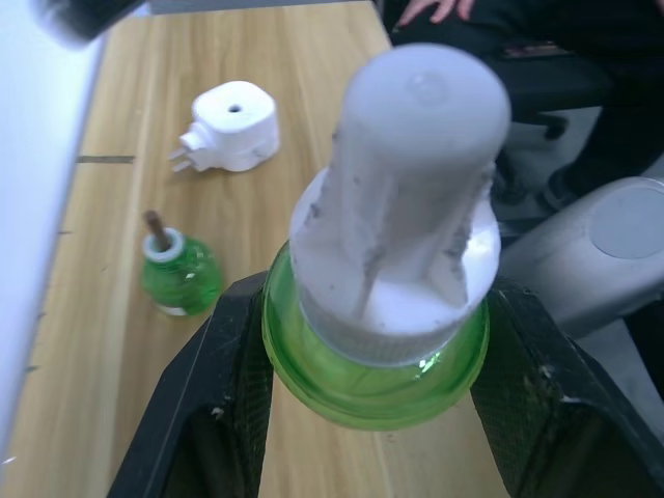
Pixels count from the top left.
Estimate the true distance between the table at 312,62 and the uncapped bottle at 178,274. 28.8 centimetres.
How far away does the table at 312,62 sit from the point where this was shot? 42.0 centimetres.
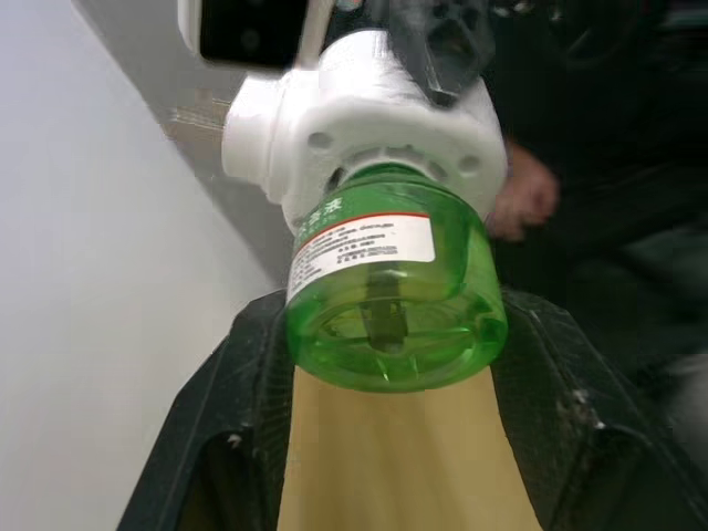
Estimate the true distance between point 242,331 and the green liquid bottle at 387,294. 2.5 centimetres.
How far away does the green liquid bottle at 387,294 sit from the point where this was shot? 7.2 centimetres.
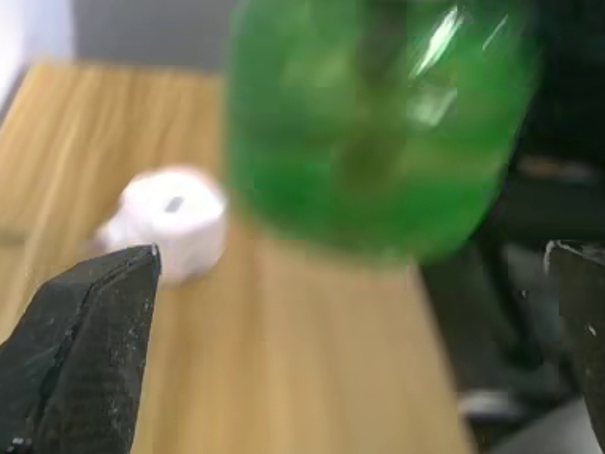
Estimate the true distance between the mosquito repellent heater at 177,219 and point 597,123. 71.8 centimetres.
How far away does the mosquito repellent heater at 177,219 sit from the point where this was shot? 36.8 centimetres.
